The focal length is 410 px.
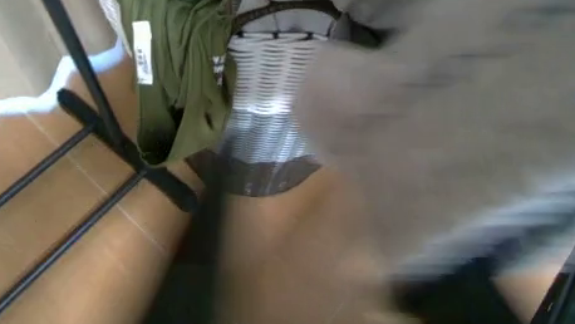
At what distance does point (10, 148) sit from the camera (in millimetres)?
814

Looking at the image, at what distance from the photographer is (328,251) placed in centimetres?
79.3

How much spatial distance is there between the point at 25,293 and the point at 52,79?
1.456ft

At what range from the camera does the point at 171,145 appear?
0.467m

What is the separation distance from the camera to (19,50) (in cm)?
75.2

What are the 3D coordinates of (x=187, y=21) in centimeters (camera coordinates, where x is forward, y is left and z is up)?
(39.2, 9.9, 13.7)

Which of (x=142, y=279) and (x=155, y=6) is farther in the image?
(x=142, y=279)

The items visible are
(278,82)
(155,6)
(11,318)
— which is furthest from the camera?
(11,318)

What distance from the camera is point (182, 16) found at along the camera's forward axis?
0.394 meters

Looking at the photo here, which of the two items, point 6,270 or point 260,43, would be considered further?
point 6,270

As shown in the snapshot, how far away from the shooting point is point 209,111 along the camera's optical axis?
45.7cm

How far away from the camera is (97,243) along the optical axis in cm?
75.3

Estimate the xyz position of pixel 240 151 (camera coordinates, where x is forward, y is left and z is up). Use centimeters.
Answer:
(65.0, 7.8, 1.8)

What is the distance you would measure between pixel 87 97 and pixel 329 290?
2.129ft

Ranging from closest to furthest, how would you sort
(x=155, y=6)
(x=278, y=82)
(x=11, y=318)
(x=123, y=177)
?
(x=155, y=6) < (x=278, y=82) < (x=11, y=318) < (x=123, y=177)

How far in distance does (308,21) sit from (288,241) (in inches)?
18.74

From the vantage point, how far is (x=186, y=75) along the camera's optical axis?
16.21 inches

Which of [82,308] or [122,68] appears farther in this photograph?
[122,68]

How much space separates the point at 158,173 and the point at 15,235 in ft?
0.930

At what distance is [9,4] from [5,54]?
4.01 inches

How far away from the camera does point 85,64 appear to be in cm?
60.0

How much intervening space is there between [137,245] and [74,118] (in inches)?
12.64

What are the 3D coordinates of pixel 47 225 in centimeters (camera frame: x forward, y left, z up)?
(75.6, 45.9, -12.0)
